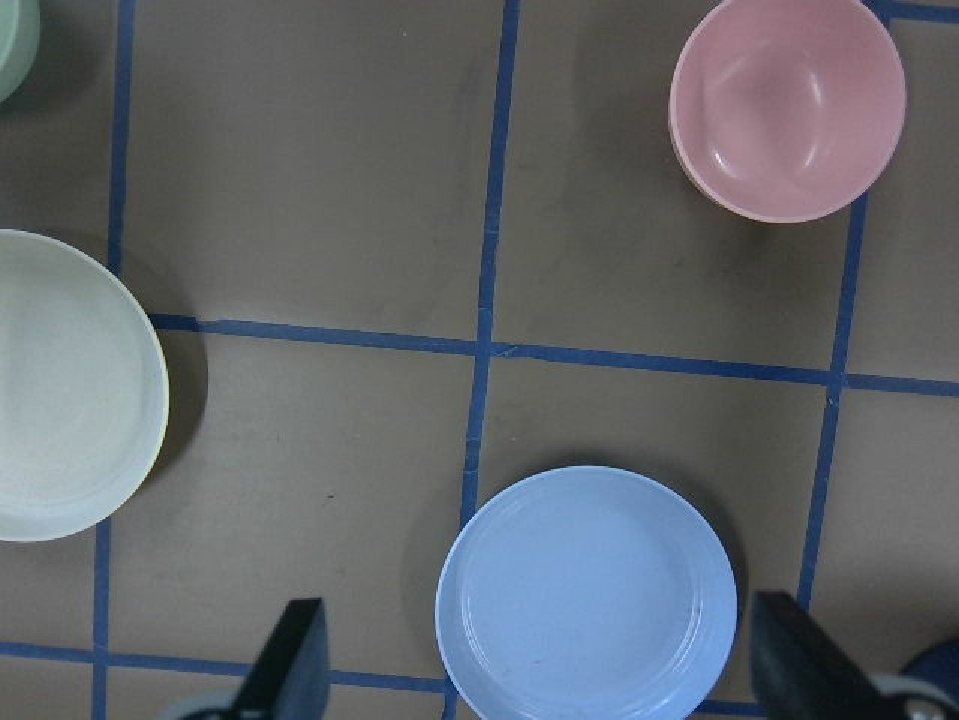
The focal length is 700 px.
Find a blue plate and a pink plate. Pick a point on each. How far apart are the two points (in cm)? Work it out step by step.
Blue plate: pixel (588, 591), depth ~ 48.1 cm
Pink plate: pixel (787, 96), depth ~ 44.2 cm
Gap in the image plane ~ 34.8 cm
Depth gap = 48.1 - 44.2 = 3.9 cm
Straight-line distance = sqrt(gap in the image plane**2 + depth gap**2) = sqrt(34.8**2 + 3.9**2) = 35.0 cm
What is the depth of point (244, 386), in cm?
46.9
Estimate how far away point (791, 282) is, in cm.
46.3
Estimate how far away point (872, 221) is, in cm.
45.9
